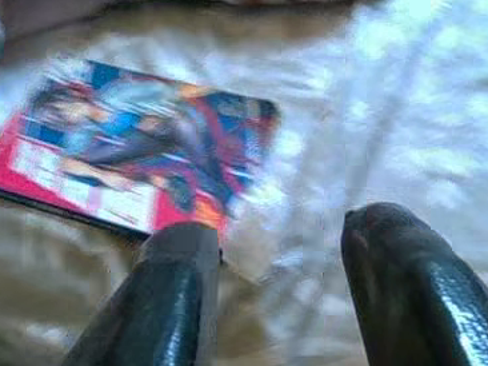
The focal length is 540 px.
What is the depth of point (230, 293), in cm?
36.6
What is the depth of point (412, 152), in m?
0.450
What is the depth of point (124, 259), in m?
0.383
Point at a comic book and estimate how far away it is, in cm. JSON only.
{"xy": [119, 148], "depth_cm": 42.8}
